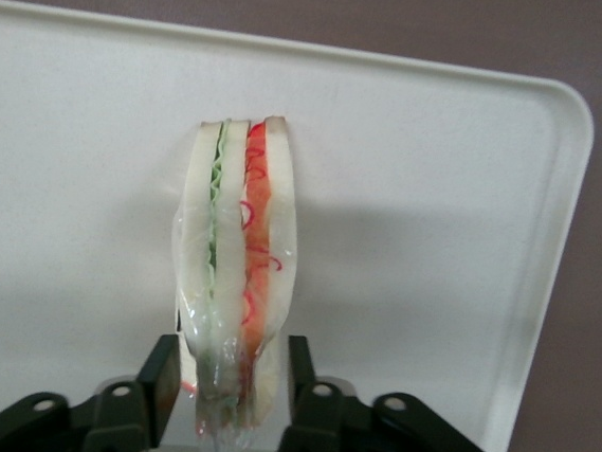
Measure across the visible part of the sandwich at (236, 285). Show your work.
True span ≈ 15.4 cm
Edge pixels: (229, 119), (243, 442)
Span in the image = √((243 - 229)² + (442 - 119)²) = 323 px
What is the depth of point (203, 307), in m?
0.156
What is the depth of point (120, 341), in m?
0.244
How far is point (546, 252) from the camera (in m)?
0.254
